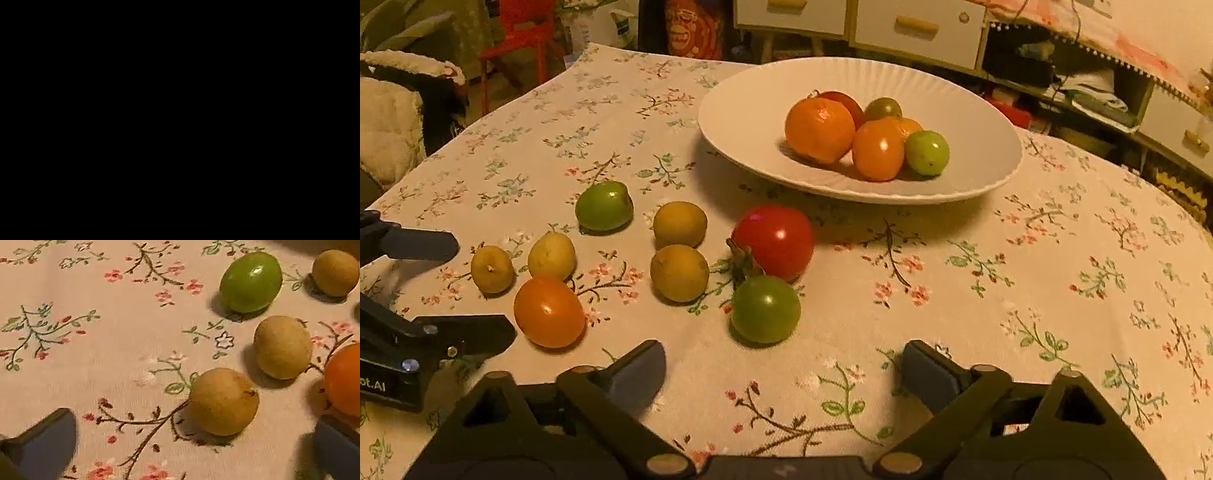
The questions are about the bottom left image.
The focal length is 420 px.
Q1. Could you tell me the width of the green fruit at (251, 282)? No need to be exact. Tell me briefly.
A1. The span of the green fruit at (251, 282) from edge to edge is 3 centimetres.

